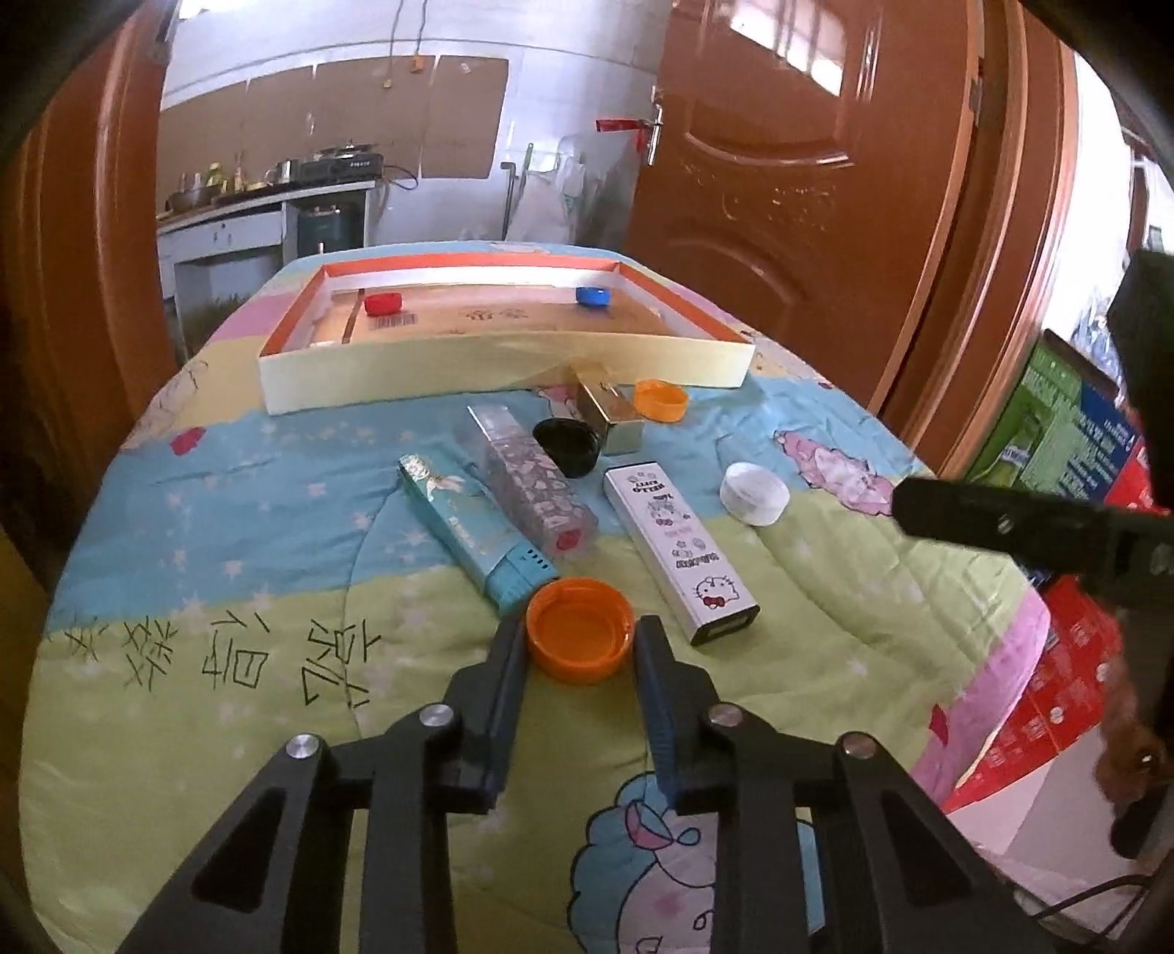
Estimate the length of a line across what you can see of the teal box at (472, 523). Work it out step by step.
Actual size ≈ 2.3 cm
Edges: (444, 547), (496, 504)
Size in the image = √((496 − 444)² + (547 − 504)²) = 67 px
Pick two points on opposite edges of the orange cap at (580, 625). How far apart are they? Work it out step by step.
Actual size ≈ 3.1 cm
Edges: (580, 577), (580, 685)
Size in the image = 685 − 577 = 108 px
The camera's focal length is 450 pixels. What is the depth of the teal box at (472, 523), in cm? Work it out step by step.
Distance from the camera = focal length × actual size ÷ size in the image = 450 × 2.3 ÷ 67 = 15.4 cm
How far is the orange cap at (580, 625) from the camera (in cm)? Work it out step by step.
Distance from the camera = focal length × actual size ÷ size in the image = 450 × 3.1 ÷ 108 = 12.9 cm
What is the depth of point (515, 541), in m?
0.14
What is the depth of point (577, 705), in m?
0.12
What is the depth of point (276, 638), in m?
0.11
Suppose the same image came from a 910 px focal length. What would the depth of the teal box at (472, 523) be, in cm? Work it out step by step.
Distance from the camera = focal length × actual size ÷ size in the image = 910 × 2.3 ÷ 67 = 31.2 cm
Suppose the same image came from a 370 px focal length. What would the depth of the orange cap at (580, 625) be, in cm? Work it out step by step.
Distance from the camera = focal length × actual size ÷ size in the image = 370 × 3.1 ÷ 108 = 10.6 cm
